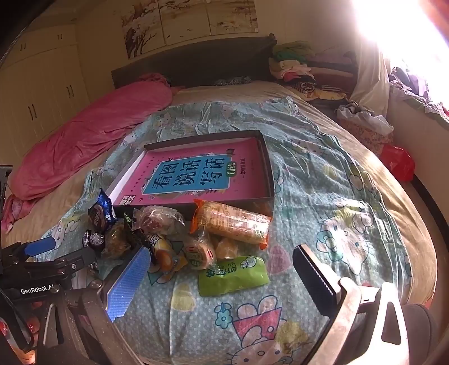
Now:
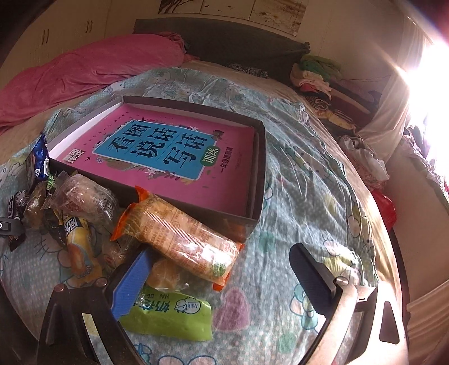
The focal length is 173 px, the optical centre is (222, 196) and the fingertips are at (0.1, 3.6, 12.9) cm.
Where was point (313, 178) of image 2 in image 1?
[311, 158]
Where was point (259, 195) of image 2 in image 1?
[272, 183]
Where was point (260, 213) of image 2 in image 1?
[277, 194]
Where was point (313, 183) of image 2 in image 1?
[311, 161]
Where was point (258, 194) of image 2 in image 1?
[271, 182]
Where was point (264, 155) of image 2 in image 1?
[268, 155]
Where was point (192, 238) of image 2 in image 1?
[238, 218]
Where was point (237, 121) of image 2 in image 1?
[241, 136]
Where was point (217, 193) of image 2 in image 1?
[245, 191]
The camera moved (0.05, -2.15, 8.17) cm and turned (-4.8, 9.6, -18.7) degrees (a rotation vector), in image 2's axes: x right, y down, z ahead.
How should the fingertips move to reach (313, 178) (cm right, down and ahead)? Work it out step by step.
In image 1: (311, 158)
Lens distortion: too large to triangulate
Estimated depth ≈ 24.2 cm
Right of the camera ≈ 14.2 cm
Down from the camera ≈ -2.8 cm
From the fingertips = (right, down, depth) - fingertips = (14.2, -2.8, 24.2) - (0.1, 3.6, 12.9) = (14.1, -6.4, 11.3) cm
Would closing now pinch that exact spot? no
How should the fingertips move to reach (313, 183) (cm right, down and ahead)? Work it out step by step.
In image 1: (311, 161)
Lens distortion: too large to triangulate
Estimated depth ≈ 23.4 cm
Right of the camera ≈ 13.6 cm
Down from the camera ≈ -2.0 cm
From the fingertips = (right, down, depth) - fingertips = (13.6, -2.0, 23.4) - (0.1, 3.6, 12.9) = (13.5, -5.6, 10.5) cm
Would closing now pinch that exact spot? no
